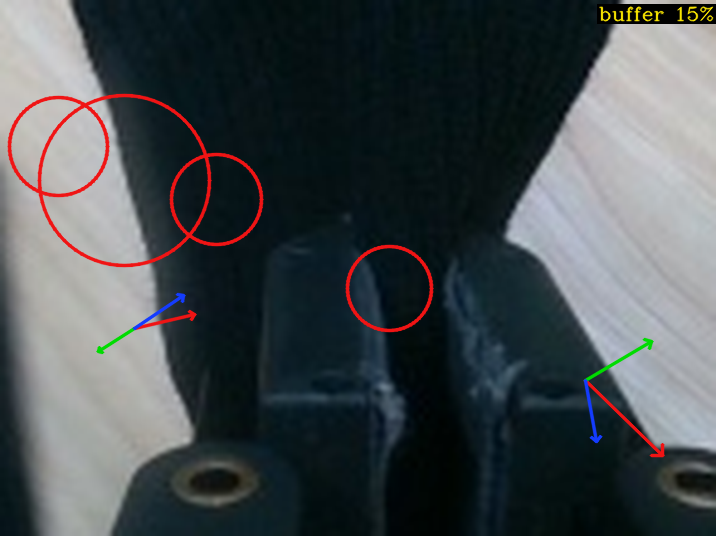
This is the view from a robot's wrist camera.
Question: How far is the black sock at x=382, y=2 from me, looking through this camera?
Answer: 103 mm

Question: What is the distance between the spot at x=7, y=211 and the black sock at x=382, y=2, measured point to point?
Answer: 135 mm

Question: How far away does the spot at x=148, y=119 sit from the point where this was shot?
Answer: 105 mm

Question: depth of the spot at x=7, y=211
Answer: 215 mm

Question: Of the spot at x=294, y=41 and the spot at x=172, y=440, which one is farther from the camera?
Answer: the spot at x=172, y=440

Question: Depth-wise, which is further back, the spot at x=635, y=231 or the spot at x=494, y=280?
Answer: the spot at x=635, y=231

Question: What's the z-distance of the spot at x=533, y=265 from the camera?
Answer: 98 mm

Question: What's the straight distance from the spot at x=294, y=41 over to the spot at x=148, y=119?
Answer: 16 mm

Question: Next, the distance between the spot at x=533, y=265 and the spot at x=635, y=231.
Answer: 131 mm

